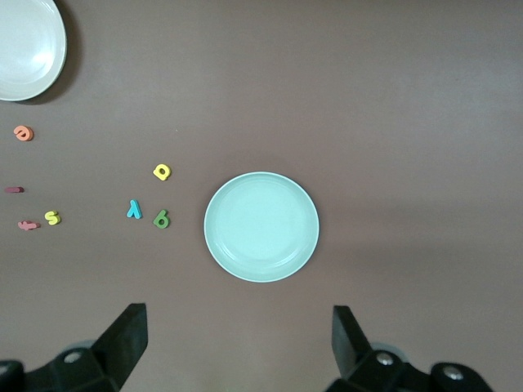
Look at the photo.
whats the distance to the blue plate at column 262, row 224 from the gripper fingers
Use cm. Round it. Roughly 40 centimetres
